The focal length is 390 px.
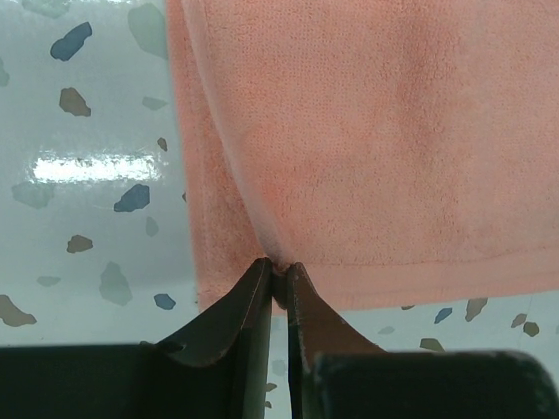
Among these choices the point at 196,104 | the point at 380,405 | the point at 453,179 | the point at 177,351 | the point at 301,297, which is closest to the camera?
the point at 380,405

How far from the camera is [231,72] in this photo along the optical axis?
5.50 inches

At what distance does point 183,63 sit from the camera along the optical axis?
0.452ft

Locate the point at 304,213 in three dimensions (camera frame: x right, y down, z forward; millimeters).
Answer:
(11, 2, 166)

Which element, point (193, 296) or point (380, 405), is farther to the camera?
point (193, 296)

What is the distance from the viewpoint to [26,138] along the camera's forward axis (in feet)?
0.463

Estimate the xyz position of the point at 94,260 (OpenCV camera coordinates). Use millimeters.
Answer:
(-75, 21, 163)

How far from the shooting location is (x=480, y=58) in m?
0.145

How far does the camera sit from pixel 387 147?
157 millimetres

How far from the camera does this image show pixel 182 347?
72 mm

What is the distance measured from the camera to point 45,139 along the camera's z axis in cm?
14.2

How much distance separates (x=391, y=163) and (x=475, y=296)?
9.3 centimetres

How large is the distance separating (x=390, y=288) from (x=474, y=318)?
5.8 cm

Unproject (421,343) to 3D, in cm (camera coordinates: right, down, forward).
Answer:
(7.7, 7.2, 20.7)

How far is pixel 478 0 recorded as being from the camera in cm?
13.6

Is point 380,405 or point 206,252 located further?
point 206,252

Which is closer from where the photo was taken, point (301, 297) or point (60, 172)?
point (301, 297)

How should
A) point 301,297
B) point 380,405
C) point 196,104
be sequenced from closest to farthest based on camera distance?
point 380,405 < point 301,297 < point 196,104

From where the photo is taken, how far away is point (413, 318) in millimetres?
199

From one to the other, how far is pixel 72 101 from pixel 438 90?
5.30 inches

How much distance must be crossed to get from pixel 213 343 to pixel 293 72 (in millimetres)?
103

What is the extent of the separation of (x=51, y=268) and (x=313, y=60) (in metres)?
0.132

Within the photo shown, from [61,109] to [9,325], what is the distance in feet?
0.317
